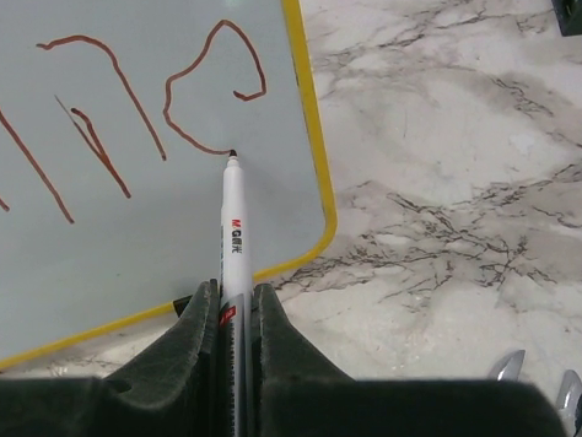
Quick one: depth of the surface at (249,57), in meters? about 0.168 m
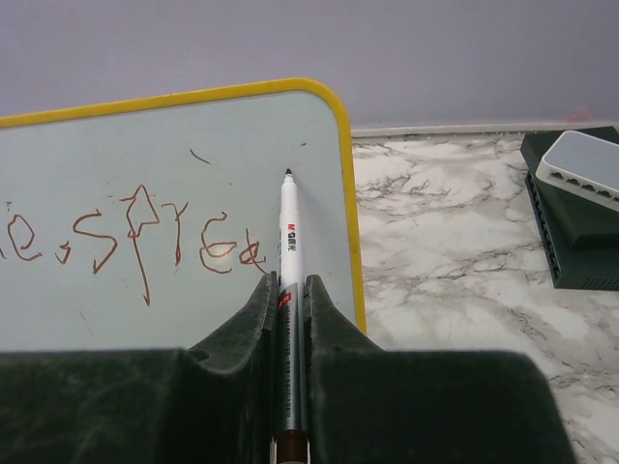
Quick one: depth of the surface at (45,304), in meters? about 0.253 m
